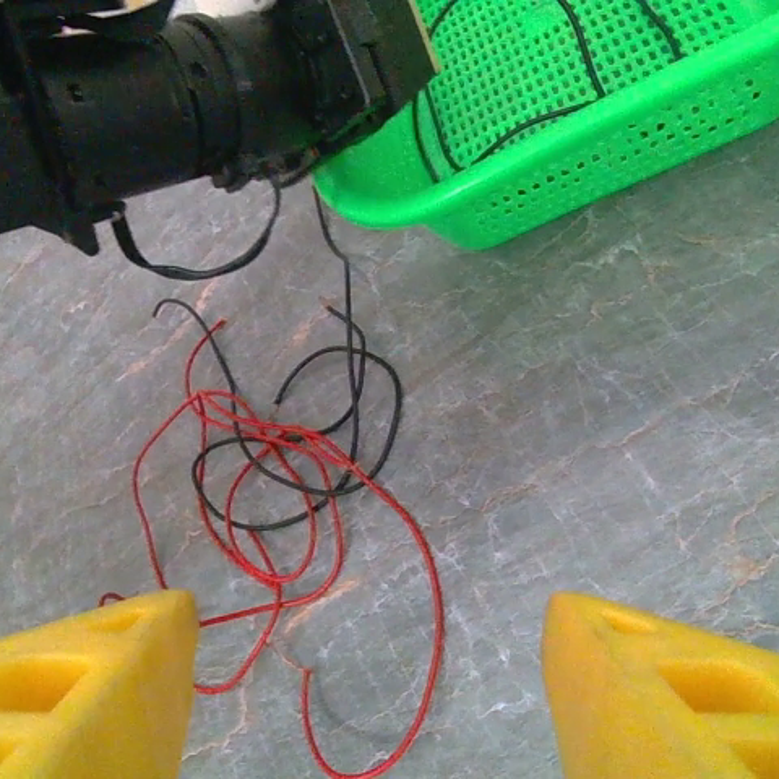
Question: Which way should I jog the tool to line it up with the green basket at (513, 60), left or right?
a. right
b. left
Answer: a

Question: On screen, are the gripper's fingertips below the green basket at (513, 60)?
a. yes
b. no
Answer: a

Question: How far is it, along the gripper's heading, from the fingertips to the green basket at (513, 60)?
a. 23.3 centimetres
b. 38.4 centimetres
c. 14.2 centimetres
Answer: b

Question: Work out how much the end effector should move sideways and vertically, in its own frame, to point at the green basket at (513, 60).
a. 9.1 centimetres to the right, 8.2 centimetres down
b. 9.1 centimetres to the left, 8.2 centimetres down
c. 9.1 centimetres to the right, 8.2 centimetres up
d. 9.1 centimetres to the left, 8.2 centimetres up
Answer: c

